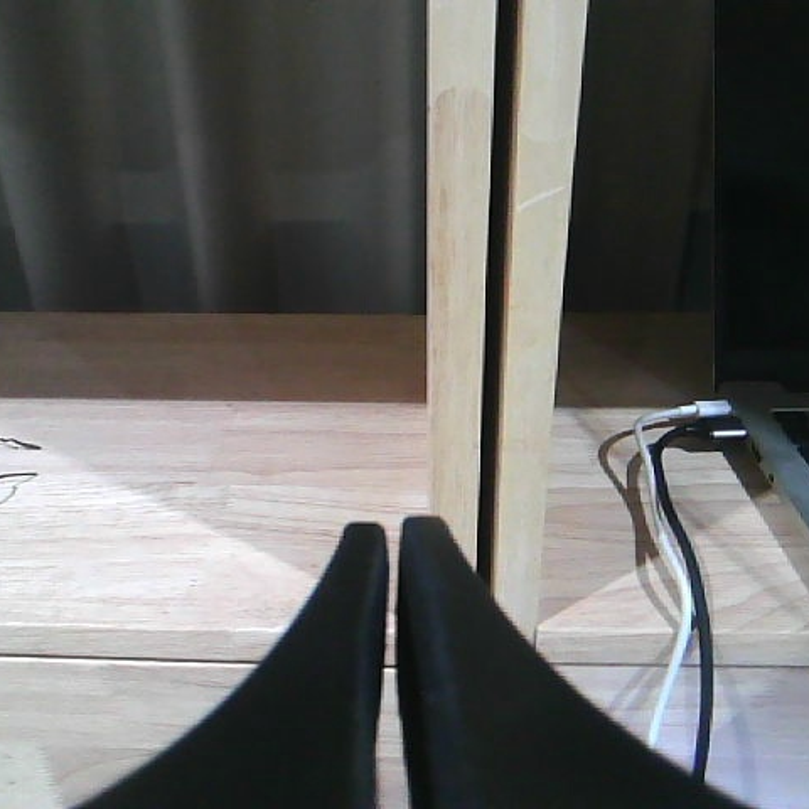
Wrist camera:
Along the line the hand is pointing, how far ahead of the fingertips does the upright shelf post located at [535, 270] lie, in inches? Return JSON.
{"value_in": 5.8}
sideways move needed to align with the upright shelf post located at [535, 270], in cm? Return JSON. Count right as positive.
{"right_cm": 4.5}
